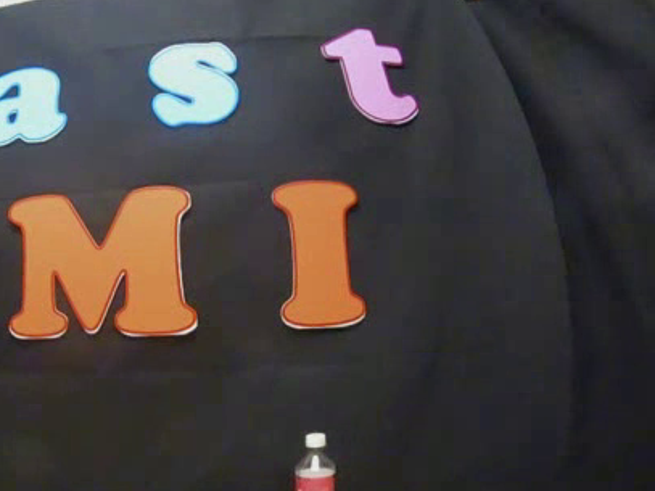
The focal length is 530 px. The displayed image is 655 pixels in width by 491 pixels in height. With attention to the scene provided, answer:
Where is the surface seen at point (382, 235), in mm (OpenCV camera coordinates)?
(100, -21, 947)

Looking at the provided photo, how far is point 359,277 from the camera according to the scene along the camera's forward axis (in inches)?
36.09

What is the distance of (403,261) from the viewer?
942mm

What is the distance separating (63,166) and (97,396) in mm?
484

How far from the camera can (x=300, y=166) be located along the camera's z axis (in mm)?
952

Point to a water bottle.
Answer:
(314, 488)

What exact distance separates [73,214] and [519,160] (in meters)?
0.90

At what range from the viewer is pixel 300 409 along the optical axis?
0.83 m

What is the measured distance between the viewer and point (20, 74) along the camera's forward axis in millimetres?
907

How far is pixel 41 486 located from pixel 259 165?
76.0cm

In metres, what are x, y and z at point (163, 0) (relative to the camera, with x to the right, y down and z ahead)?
(-0.299, -0.635, 1.026)

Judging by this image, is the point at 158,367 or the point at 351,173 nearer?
the point at 158,367

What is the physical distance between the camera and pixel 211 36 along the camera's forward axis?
39.83 inches

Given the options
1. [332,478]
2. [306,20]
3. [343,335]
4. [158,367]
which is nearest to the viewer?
[332,478]

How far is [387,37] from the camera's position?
1095 millimetres

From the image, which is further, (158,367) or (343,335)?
(343,335)

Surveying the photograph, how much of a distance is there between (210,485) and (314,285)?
1.376 feet

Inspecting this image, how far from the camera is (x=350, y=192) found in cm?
95.6
